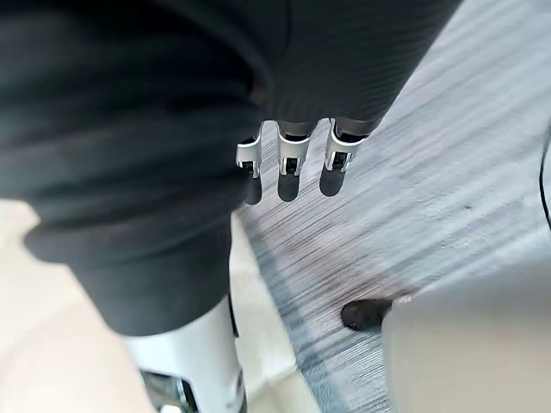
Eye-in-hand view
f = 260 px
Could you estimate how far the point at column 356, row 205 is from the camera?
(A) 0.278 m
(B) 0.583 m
(B) 0.583 m

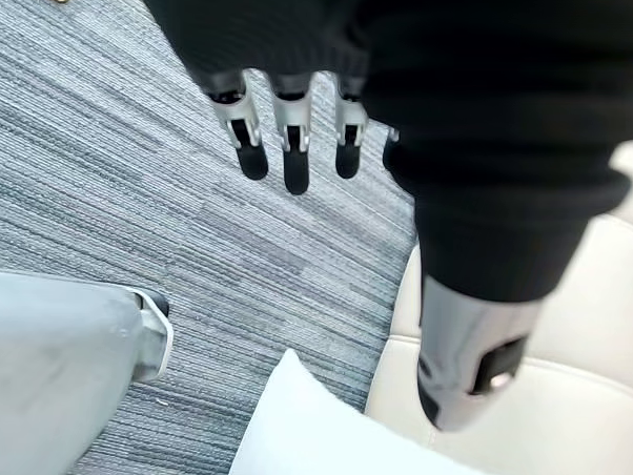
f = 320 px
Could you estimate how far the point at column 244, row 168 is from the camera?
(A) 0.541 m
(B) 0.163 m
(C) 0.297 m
(B) 0.163 m

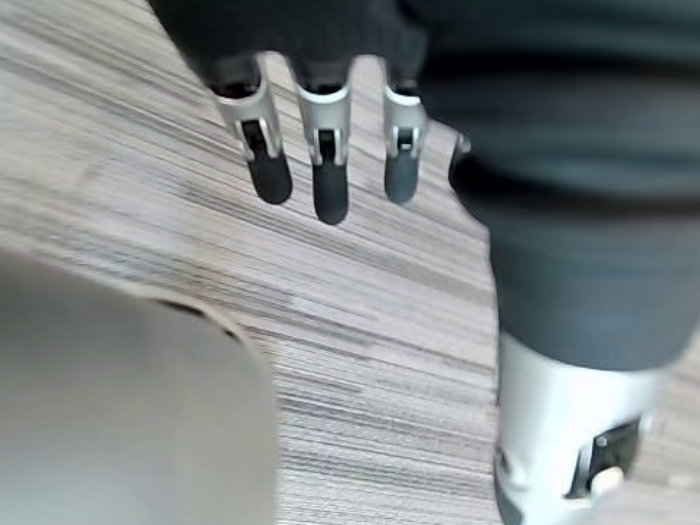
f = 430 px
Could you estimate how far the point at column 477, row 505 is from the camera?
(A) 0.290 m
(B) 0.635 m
(B) 0.635 m

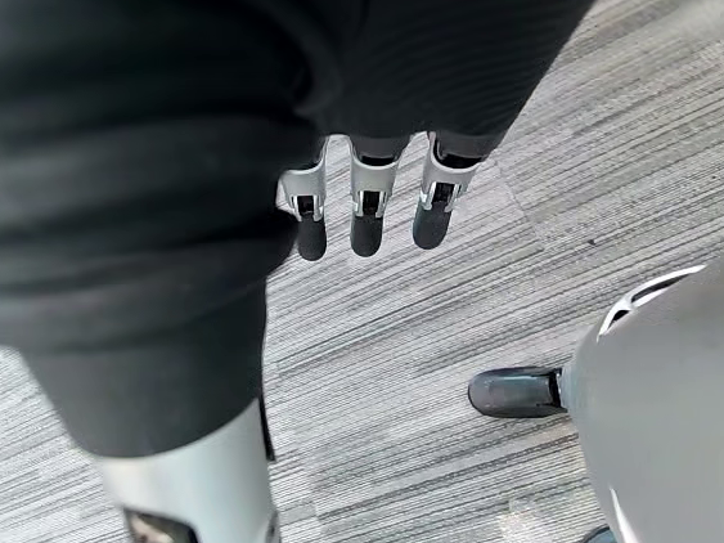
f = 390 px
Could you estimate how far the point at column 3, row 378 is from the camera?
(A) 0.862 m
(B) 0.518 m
(A) 0.862 m

